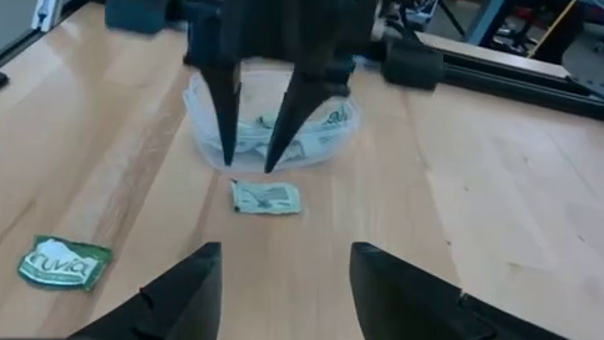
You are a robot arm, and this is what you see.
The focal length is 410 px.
If the robot picked up the crumpled packet at [66, 264], would it need to carry it left or right to reach the flat packet at [267, 197]? right
To land on the flat packet at [267, 197], should the crumpled packet at [66, 264] move up or down on screen? up
